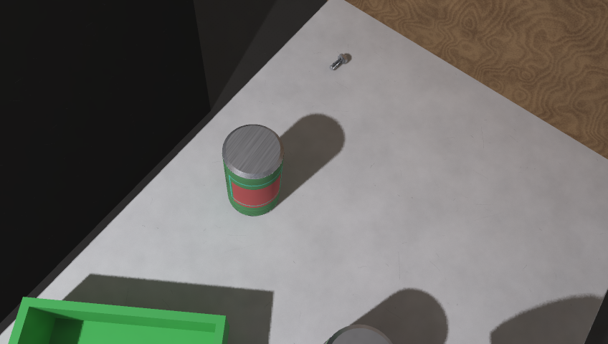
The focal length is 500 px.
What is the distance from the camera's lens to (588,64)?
0.61 metres

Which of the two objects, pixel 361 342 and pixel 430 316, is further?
pixel 430 316

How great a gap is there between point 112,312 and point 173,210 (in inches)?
6.29

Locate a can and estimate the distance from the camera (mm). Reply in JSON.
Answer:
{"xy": [253, 168], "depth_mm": 518}

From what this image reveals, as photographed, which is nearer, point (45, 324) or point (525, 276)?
point (45, 324)

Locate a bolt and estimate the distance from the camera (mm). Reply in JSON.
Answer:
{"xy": [338, 61], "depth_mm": 724}

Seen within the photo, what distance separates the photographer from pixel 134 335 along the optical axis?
55.1 cm

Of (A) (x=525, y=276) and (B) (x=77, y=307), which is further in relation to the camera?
(A) (x=525, y=276)

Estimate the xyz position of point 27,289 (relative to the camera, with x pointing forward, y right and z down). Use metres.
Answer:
(1.234, -0.686, 0.291)

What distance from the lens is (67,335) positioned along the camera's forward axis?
1.788 ft

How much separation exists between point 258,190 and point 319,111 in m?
0.20

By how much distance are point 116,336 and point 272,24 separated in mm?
1329

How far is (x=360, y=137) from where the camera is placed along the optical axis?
2.252 ft

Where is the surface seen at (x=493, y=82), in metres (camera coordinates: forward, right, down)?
(0.729, 0.278, -0.131)

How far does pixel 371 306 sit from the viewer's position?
0.59 metres

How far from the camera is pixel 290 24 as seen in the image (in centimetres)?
169.2

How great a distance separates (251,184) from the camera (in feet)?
1.74

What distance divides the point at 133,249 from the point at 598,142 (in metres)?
0.64

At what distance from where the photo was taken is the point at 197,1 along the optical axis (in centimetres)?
170.0
